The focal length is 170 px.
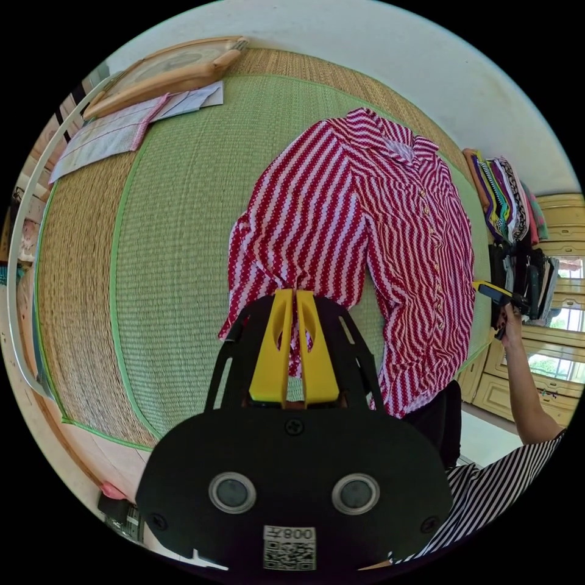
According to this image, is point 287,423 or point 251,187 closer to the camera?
point 287,423

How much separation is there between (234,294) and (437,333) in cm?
38.3

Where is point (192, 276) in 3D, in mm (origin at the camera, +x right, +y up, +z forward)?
(-116, 24, 172)

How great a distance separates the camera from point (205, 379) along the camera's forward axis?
17.8 cm

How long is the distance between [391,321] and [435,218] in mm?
263

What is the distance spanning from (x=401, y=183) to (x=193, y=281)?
383mm

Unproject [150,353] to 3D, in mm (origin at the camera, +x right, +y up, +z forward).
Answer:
(-175, -67, 156)

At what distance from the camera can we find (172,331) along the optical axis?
166 millimetres

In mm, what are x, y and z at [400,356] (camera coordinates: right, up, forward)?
(173, -97, 245)

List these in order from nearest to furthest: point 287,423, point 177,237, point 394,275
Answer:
point 287,423 < point 177,237 < point 394,275

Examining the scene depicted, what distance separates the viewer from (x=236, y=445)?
0.131ft

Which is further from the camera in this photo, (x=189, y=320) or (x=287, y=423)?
(x=189, y=320)

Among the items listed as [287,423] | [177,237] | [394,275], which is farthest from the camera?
[394,275]

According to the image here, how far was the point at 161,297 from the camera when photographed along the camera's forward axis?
6.31 inches

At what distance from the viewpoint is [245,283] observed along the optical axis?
186mm

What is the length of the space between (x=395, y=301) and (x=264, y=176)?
0.837ft

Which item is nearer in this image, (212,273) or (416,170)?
(212,273)

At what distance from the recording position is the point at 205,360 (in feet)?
0.59

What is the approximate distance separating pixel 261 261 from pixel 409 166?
374 millimetres

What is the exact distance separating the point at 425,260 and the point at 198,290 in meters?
0.37

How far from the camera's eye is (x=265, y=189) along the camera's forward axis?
0.19m

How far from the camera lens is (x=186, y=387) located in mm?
170

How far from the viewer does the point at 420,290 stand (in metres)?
0.26
